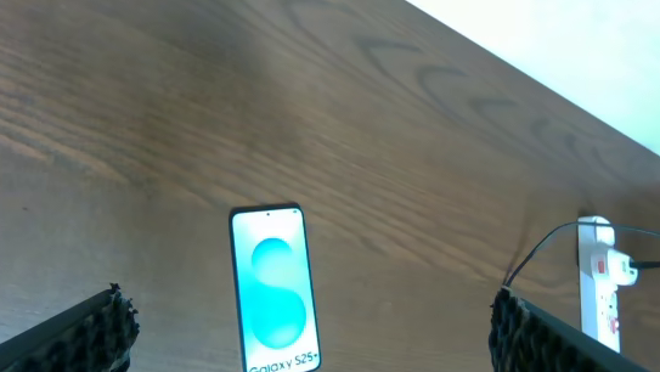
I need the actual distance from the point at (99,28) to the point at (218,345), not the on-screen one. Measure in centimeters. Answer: They're about 30.2 cm apart.
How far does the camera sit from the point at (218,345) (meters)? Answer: Around 0.345 m.
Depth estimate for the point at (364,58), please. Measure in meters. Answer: Close to 0.488 m.
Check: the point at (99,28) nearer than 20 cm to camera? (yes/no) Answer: No
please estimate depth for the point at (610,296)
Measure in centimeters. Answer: Roughly 60.8 cm from the viewpoint.
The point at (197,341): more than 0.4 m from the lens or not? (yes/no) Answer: No
